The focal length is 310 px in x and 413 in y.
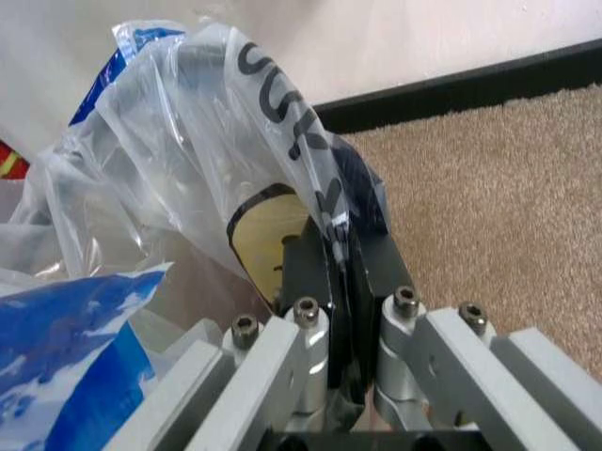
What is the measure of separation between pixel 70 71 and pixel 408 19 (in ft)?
1.736

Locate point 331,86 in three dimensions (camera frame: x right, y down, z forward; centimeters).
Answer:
(5.2, -15.6, 44.9)

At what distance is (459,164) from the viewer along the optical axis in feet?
1.367

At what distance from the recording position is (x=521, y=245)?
1.162ft

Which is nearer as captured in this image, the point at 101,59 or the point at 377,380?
the point at 377,380

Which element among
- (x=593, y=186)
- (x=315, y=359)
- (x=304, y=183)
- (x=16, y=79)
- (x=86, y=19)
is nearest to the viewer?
(x=315, y=359)

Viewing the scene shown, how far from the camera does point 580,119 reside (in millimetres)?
371

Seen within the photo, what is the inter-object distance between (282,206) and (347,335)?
0.049 metres

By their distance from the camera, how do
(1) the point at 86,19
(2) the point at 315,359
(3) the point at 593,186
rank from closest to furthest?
(2) the point at 315,359 < (3) the point at 593,186 < (1) the point at 86,19

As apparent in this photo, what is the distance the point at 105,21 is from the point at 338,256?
1.573 ft

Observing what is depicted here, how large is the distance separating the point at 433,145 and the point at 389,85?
9.1 centimetres

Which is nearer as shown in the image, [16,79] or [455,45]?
[455,45]

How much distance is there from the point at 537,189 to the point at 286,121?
389 mm

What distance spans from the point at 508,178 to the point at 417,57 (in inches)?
6.50

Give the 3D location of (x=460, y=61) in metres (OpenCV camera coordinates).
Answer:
(0.212, -0.161, 0.390)

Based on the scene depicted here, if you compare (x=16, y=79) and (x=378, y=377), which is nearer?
(x=378, y=377)

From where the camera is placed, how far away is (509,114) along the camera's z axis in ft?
1.343

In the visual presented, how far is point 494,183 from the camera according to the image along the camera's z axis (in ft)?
1.279

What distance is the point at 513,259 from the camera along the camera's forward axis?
0.352 metres

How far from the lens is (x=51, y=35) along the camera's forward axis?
457 mm

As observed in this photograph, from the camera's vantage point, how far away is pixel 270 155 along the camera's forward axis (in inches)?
5.04

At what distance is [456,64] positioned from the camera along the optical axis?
15.49 inches

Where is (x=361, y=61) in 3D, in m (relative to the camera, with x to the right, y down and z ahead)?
(0.089, -0.169, 0.412)
